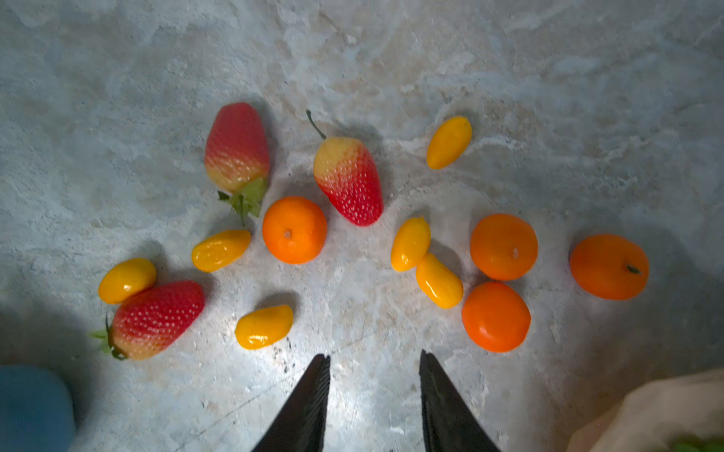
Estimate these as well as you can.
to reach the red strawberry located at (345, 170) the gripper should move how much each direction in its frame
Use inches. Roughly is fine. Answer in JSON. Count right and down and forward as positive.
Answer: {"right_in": -1, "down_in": -2, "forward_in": 4}
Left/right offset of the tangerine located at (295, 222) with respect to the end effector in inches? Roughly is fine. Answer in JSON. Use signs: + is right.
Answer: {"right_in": -2}
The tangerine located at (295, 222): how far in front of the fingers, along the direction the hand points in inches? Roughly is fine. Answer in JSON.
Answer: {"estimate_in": 3}
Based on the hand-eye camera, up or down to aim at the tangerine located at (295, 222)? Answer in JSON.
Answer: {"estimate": "up"}
